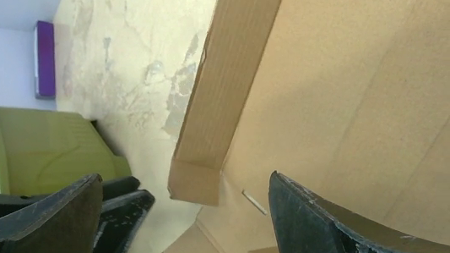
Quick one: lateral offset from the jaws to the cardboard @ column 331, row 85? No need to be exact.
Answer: 10cm to the right.
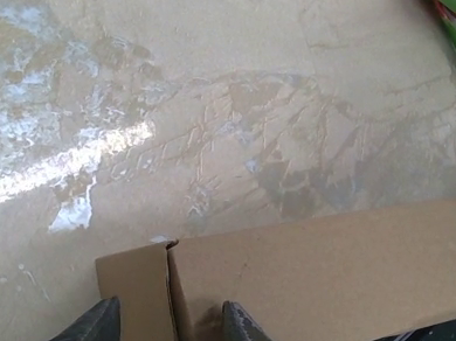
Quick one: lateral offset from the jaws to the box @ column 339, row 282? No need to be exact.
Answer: 6cm to the right.
